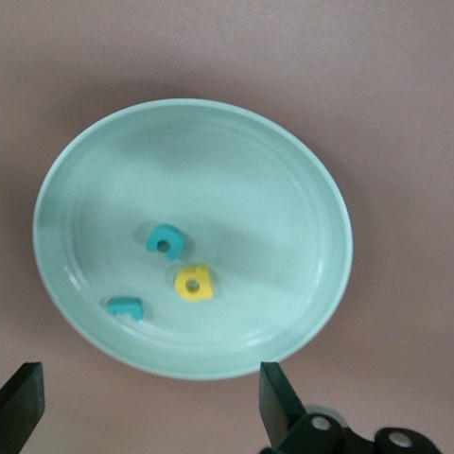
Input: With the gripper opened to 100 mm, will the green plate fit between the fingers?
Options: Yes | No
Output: No
